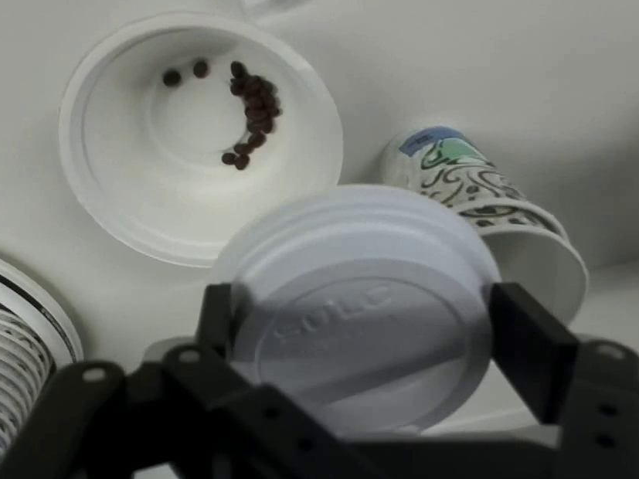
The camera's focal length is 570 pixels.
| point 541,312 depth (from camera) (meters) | 0.147 |
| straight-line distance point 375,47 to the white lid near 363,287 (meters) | 0.216 |
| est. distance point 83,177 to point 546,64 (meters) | 0.274 |
